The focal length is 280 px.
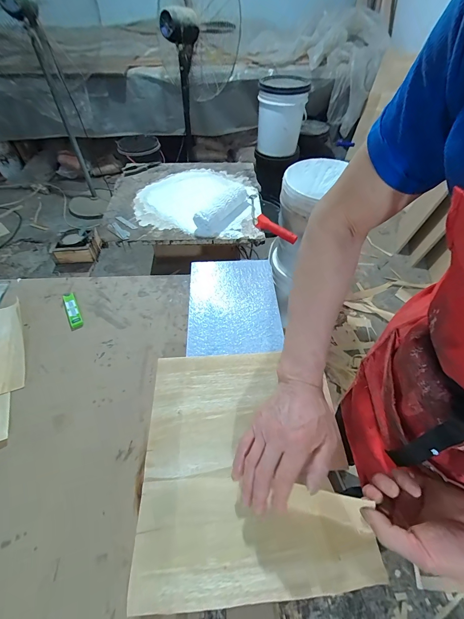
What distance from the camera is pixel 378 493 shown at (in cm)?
34.9

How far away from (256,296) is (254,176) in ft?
2.430

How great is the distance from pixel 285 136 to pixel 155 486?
206.3cm

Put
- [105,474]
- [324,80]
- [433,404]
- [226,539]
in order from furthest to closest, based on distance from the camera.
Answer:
1. [324,80]
2. [105,474]
3. [226,539]
4. [433,404]

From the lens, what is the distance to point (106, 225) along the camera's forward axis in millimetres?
951

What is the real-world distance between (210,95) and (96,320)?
5.549 feet

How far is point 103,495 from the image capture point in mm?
431

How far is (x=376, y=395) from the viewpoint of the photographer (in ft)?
1.647

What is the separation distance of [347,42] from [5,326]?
273.0 centimetres

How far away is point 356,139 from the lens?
2.288 metres

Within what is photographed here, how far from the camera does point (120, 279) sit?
744mm

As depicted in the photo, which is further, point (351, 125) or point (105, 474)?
point (351, 125)

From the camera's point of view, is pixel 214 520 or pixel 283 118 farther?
pixel 283 118

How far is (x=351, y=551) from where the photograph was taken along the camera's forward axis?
361 millimetres

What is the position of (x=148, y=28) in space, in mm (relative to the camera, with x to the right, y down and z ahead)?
(-525, -1764, 1768)

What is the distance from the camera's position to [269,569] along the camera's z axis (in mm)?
346

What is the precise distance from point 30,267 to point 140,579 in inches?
80.10

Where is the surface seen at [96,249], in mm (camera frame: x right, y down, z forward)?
(-397, -175, 823)

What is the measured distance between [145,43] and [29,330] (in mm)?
2085

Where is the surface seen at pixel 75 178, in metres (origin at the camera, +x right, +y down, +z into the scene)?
(-1.328, -1.106, 2.380)

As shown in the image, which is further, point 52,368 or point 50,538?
point 52,368

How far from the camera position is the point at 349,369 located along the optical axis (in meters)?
1.418

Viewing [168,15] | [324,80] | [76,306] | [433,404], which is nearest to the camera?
[433,404]
